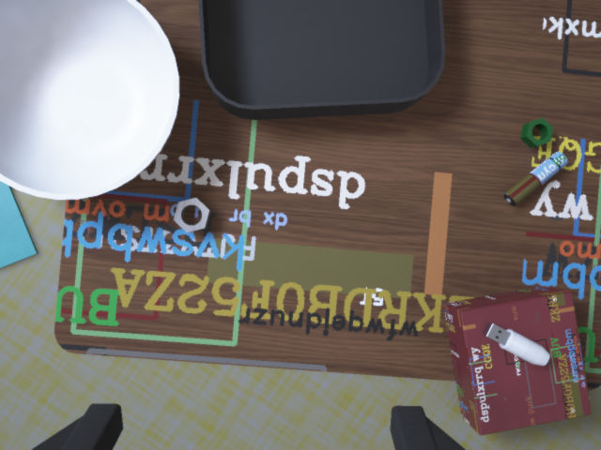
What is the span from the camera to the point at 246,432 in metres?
0.318

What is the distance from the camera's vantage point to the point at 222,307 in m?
0.317

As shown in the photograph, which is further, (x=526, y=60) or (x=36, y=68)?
(x=526, y=60)

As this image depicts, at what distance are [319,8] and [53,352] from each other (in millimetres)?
271

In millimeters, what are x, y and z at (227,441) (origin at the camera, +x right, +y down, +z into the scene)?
(-46, 136, 318)

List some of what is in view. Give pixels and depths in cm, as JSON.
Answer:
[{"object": "bowl", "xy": [82, 95], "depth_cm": 30.9}, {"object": "plug", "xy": [517, 344], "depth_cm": 28.4}, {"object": "nut", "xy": [182, 210], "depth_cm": 30.7}, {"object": "box", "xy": [509, 378], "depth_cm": 29.4}, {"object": "battery", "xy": [535, 178], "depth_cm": 31.8}]

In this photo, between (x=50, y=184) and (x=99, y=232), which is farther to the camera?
(x=99, y=232)

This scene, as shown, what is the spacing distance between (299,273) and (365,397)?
9.1 cm

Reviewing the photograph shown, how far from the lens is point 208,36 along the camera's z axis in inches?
12.18

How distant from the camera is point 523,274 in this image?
0.328 m

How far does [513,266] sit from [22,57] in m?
0.329

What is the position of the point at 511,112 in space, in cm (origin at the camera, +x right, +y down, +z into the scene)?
(13.7, -7.3, 32.8)

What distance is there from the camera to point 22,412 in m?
0.311

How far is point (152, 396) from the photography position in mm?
315

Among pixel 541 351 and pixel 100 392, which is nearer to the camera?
pixel 541 351

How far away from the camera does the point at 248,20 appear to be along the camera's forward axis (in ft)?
1.037

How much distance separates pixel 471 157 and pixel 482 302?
0.093 meters

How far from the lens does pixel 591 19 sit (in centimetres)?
33.1
